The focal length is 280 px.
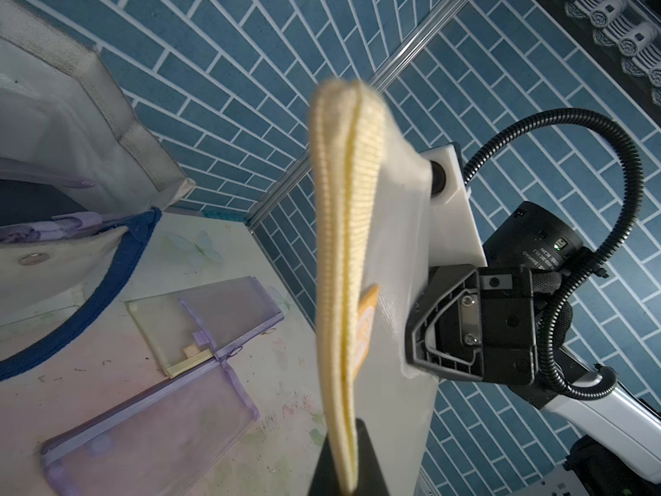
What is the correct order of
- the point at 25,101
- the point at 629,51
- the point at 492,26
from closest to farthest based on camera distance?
the point at 25,101, the point at 629,51, the point at 492,26

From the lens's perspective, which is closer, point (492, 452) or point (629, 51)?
point (629, 51)

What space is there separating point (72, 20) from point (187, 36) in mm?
123

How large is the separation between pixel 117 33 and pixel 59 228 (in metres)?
0.318

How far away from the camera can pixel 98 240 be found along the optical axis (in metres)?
0.195

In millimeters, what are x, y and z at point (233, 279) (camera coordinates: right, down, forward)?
(-205, 66, 605)

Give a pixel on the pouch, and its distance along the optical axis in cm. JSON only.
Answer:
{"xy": [345, 257], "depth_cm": 5.9}

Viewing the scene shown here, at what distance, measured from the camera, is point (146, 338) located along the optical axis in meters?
0.388

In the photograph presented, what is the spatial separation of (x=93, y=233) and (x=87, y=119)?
5.60 inches

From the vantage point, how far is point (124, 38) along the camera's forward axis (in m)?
0.379

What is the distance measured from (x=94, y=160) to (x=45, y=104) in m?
0.062

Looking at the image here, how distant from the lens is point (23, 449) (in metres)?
0.249

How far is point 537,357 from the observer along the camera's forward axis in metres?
0.156

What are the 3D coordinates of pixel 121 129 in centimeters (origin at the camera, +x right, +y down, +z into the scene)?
(-19.5, -10.3, 28.0)

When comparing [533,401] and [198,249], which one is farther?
[198,249]

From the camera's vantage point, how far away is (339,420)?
0.204 ft

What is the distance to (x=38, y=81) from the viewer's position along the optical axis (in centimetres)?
27.5

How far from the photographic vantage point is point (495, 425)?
0.642m
